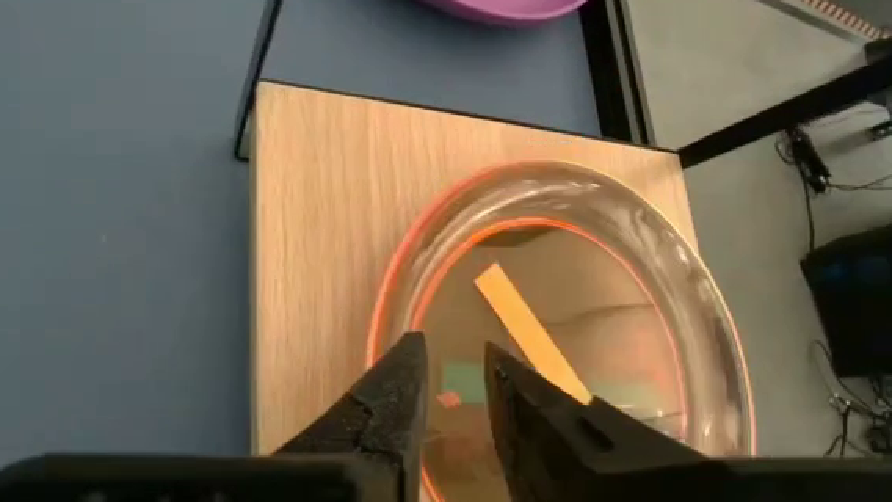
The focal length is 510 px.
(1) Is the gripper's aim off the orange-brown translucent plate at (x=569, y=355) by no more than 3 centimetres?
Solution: No
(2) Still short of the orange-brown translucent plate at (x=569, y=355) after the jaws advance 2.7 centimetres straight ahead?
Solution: Yes
